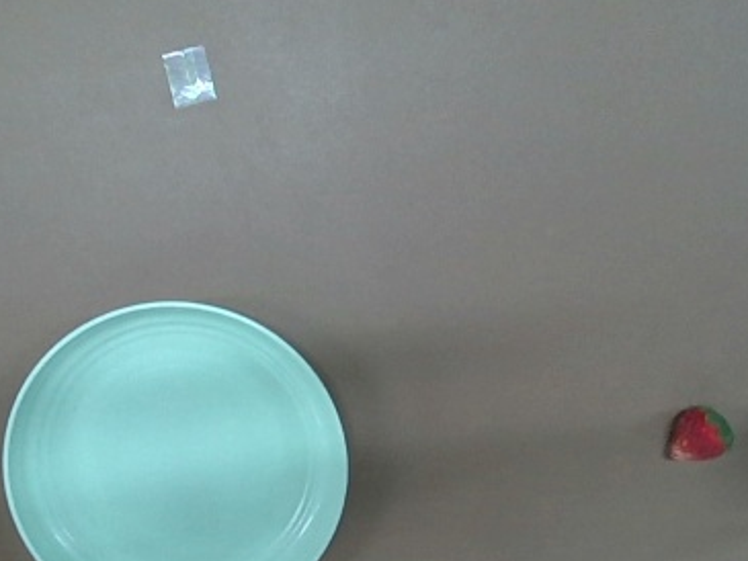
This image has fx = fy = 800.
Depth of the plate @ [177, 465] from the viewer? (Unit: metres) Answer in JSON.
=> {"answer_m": 0.479}
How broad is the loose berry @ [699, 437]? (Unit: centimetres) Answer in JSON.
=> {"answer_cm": 3.6}
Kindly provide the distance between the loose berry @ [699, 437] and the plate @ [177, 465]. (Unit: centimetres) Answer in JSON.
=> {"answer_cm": 31.2}
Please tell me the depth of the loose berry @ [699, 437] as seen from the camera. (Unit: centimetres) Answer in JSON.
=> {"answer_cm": 46.9}
